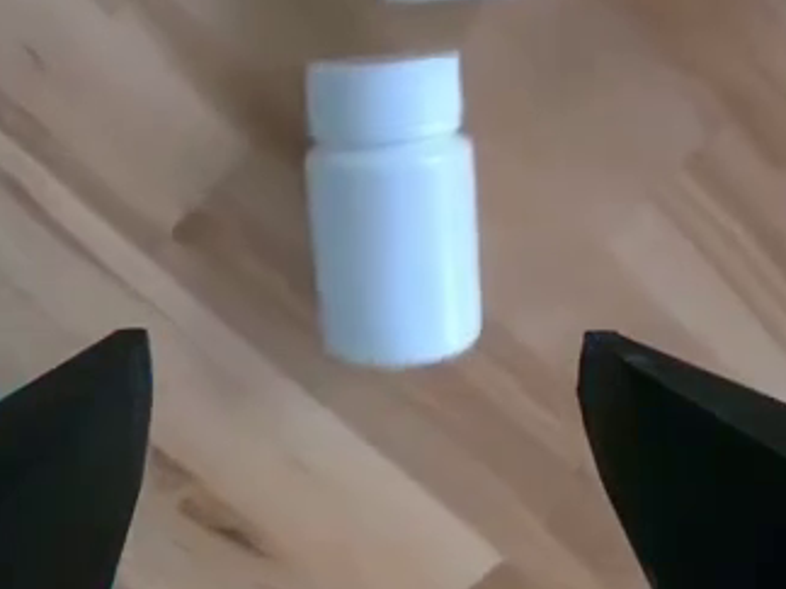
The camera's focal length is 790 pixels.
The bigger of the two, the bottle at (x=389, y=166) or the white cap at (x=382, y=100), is the bottle.
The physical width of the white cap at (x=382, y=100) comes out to 2 centimeters.
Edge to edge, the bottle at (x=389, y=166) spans 4 centimeters.
